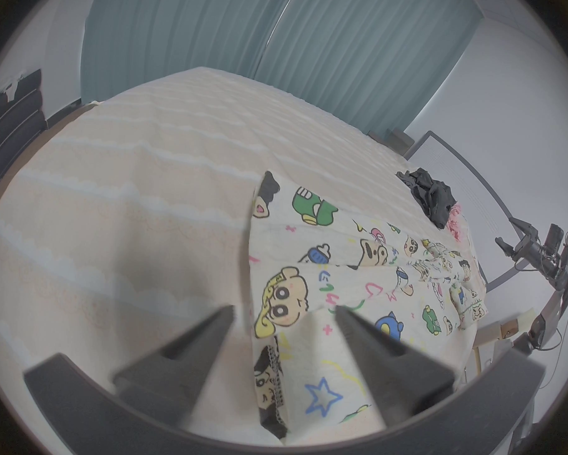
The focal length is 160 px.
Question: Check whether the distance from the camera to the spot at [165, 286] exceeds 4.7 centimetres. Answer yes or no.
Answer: yes

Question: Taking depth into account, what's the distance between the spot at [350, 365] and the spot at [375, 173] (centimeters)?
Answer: I get 52.7 centimetres.

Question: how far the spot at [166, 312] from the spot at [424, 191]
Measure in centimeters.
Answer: Around 90.3 centimetres.

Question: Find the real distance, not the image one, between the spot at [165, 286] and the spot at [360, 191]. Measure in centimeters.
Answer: Estimated: 34.2 centimetres.

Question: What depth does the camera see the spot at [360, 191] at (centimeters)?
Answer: Depth: 31.0 centimetres.

